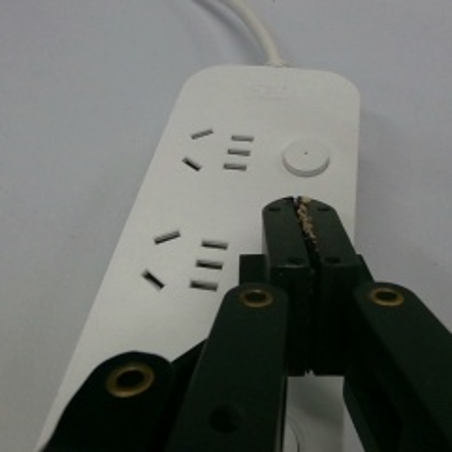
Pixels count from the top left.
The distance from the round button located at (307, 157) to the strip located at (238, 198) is 2.7 cm.
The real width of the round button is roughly 1.4 cm.
